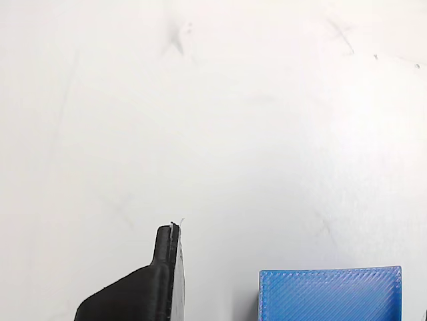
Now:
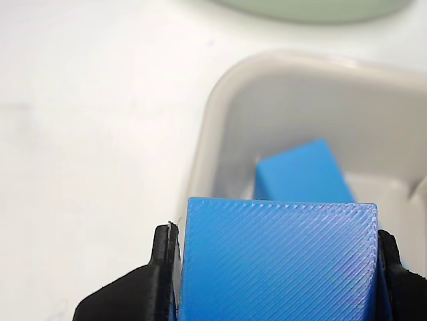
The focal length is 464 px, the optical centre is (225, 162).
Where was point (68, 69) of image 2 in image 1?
out of view
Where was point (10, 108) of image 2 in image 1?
out of view
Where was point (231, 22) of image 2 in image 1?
out of view
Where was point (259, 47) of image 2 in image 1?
out of view
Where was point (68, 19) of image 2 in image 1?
out of view
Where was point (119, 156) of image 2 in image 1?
out of view
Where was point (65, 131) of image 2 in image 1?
out of view
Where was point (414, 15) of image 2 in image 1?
out of view
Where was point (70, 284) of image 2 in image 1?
out of view
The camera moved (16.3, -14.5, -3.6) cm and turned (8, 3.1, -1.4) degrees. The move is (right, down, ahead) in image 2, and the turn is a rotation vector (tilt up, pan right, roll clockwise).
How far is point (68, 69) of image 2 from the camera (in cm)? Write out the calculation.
Match in image 1: out of view, so can't triangulate
Estimated depth ≈ 38.0 cm
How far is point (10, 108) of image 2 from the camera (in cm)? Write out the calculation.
Match in image 1: out of view, so can't triangulate
Estimated depth ≈ 35.9 cm
